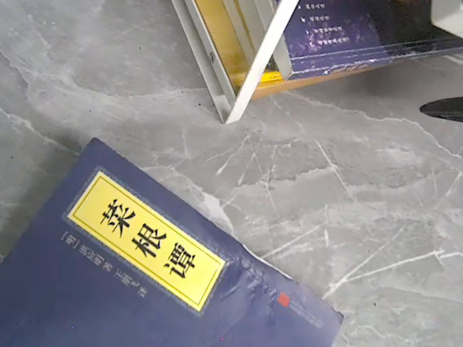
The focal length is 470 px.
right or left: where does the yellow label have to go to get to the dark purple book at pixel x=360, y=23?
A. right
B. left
A
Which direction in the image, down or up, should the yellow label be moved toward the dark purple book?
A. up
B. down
A
